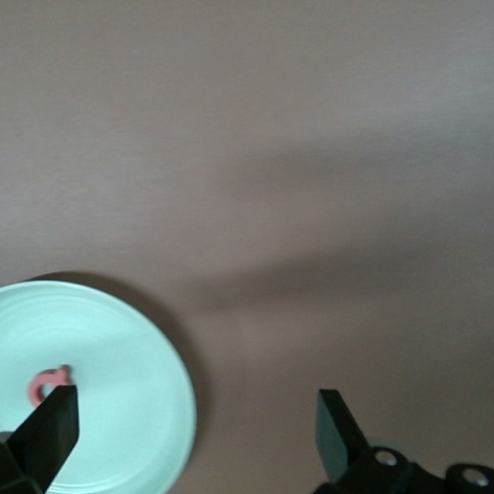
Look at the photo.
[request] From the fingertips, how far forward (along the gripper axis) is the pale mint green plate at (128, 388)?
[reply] roughly 5.6 in
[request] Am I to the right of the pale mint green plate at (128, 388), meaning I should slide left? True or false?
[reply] true
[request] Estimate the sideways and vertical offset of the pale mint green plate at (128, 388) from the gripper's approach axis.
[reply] 2.5 in left, 2.1 in down
